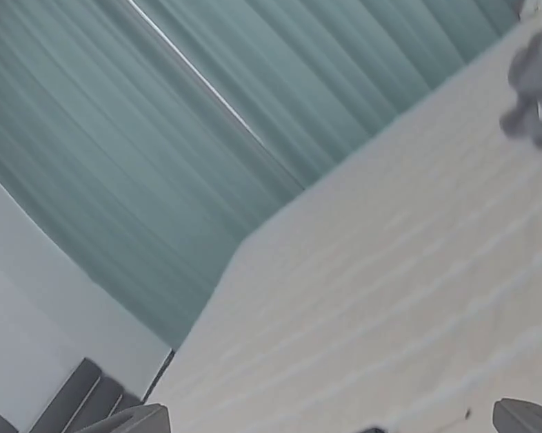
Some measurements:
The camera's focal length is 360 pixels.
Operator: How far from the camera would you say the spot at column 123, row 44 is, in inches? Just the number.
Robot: 67.0
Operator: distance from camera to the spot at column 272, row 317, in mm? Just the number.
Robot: 711
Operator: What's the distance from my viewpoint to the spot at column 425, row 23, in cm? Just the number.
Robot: 136.8
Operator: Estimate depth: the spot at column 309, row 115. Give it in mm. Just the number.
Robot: 1663
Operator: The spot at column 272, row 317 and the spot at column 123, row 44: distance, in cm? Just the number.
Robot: 165.3
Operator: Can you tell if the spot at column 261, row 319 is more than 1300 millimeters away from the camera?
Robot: no
